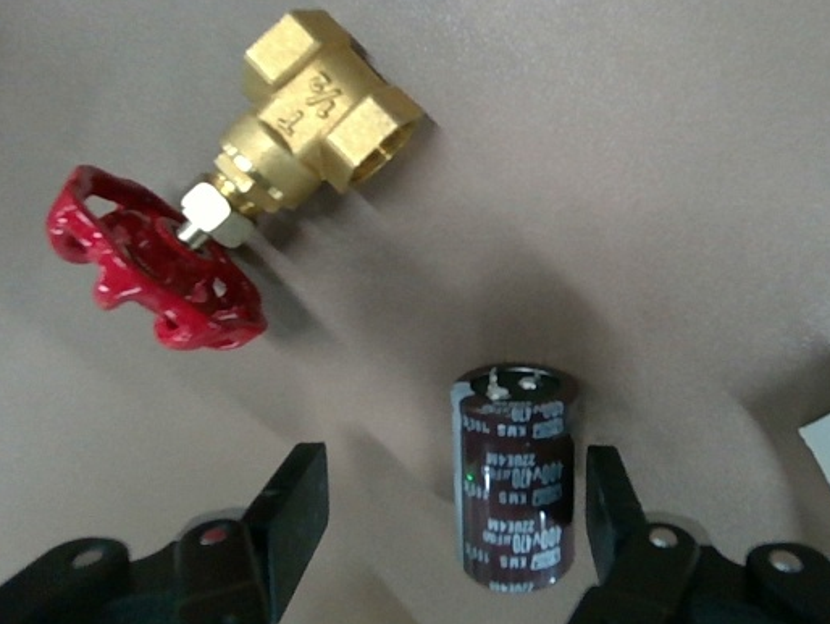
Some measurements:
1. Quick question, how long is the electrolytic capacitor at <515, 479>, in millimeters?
Around 52 mm.
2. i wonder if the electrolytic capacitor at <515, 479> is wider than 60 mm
No.
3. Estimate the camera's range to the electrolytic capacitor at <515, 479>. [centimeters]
Around 13.9 cm.
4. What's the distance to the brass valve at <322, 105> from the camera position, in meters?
Around 0.133 m.
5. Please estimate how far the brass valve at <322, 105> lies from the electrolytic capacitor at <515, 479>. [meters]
Around 0.092 m.
